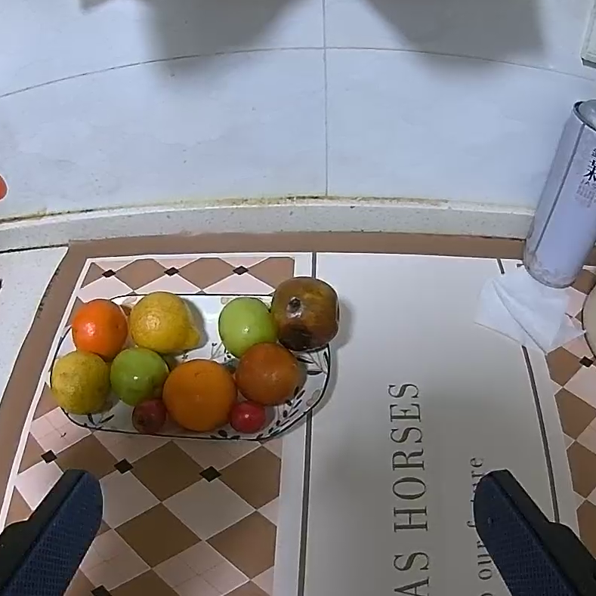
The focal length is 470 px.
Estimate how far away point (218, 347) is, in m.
0.467
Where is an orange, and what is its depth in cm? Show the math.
Pixel: (199, 389)
Endpoints: (185, 428), (211, 360)
Size in the image = sqrt((211 - 185)**2 + (428 - 360)**2) = 73 px
Real size ~ 6.2 cm
Depth = focal length * real size / size in the image = 470 * 6.2 / 73 = 39.9 cm
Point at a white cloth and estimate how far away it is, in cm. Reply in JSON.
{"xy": [517, 307], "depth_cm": 46.2}
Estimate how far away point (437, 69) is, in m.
0.389
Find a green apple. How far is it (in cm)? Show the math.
Pixel: (140, 372)
Endpoints: (125, 403), (148, 349)
Size in the image = sqrt((148 - 125)**2 + (403 - 349)**2) = 59 px
Real size ~ 5.3 cm
Depth = focal length * real size / size in the image = 470 * 5.3 / 59 = 42.2 cm
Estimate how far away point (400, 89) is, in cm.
41.2
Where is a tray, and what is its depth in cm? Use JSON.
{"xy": [316, 362], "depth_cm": 43.2}
